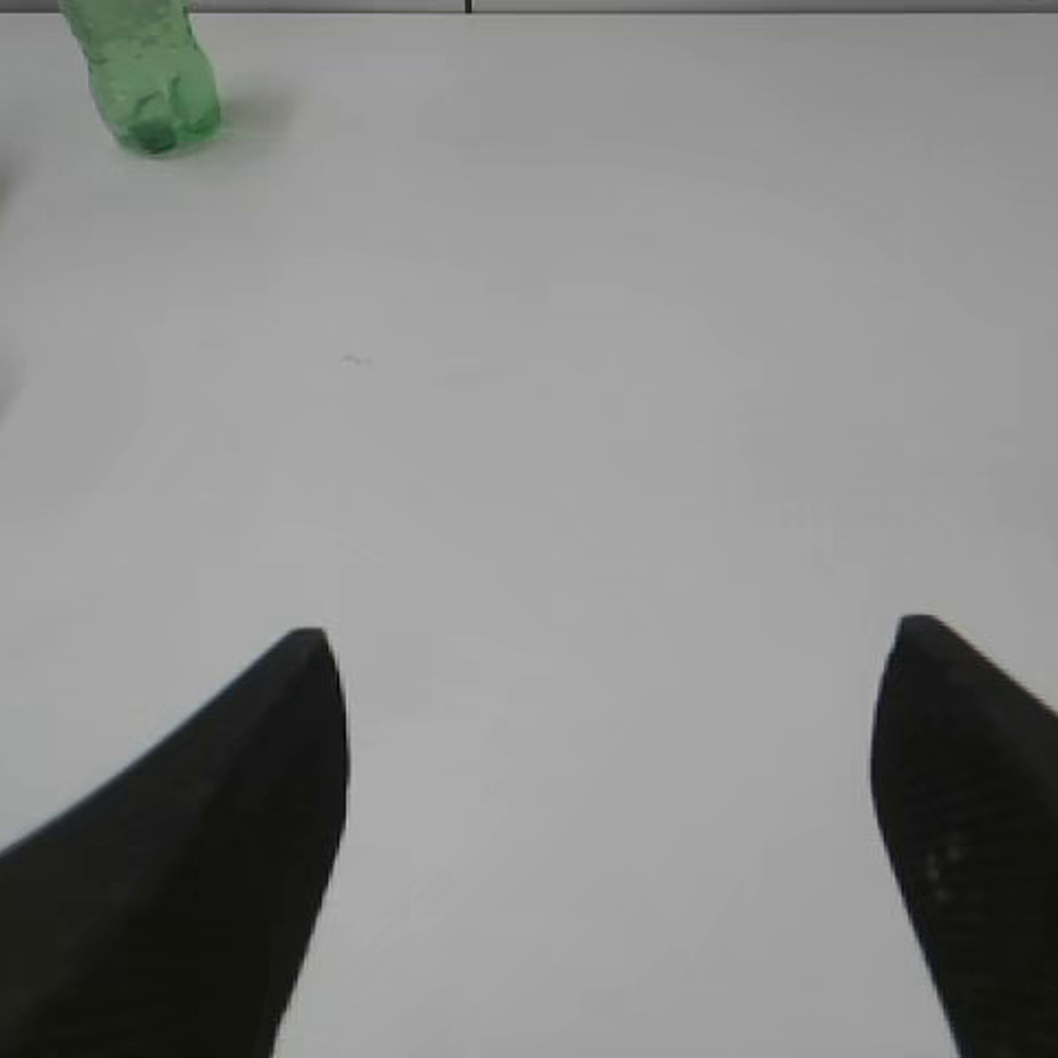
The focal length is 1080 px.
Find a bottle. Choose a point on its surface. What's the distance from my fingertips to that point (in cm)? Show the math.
Where the fingertips would meet: at (616, 715), depth ~ 12.1 cm
Bottle: at (148, 67), depth ~ 51.5 cm
Forward = object depth - fingertip depth = 51.5 - 12.1 = 39.4 cm
Right of the fingertips ~ -22.5 cm
Down from the fingertips ~ -22.5 cm
Total distance = sqrt(forward**2 + right**2 + down**2) = sqrt(39.4**2 + (-22.5)**2 + (-22.5)**2) = 50.6 cm
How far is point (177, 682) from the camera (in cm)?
37.4
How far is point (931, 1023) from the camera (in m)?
0.309
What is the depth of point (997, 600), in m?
0.392
